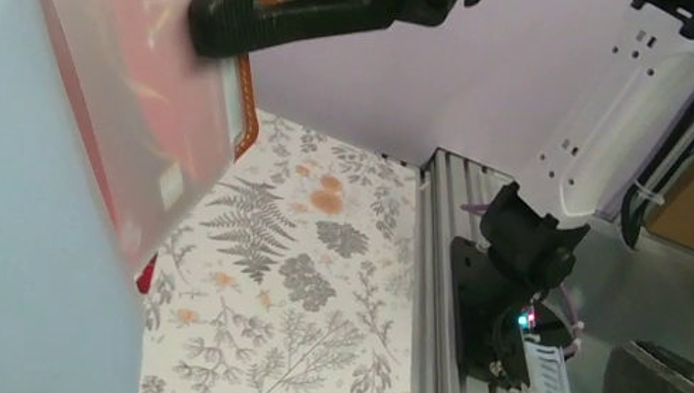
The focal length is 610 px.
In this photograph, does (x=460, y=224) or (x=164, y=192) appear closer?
(x=164, y=192)

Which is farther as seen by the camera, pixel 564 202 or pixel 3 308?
pixel 564 202

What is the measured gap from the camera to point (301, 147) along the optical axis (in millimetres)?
788

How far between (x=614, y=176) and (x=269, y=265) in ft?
1.063

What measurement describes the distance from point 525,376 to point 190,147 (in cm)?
53.0

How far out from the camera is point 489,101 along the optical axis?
878mm

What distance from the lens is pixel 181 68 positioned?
0.443 ft

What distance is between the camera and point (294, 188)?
71.3 cm

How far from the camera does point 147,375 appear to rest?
1.507ft

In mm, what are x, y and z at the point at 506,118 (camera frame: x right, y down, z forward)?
(228, -114, 890)

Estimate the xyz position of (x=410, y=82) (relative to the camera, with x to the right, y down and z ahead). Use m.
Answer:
(0.089, -0.162, 0.869)

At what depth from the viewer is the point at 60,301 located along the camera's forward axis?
108mm

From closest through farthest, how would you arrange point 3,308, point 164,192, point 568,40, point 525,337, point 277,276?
point 3,308 < point 164,192 < point 277,276 < point 525,337 < point 568,40

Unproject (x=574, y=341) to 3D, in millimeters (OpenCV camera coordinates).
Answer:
(238, 151, 669)

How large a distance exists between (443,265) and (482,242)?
3.44 inches

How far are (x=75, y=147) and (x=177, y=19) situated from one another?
37 mm

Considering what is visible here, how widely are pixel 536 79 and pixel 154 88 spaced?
79.9cm

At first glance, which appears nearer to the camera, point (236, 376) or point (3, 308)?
point (3, 308)

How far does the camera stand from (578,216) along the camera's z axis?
55.1cm

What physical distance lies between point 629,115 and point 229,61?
0.432 metres

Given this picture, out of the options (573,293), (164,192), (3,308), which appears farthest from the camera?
(573,293)

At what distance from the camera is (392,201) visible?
77.0 centimetres

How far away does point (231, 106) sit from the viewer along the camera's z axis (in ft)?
0.521
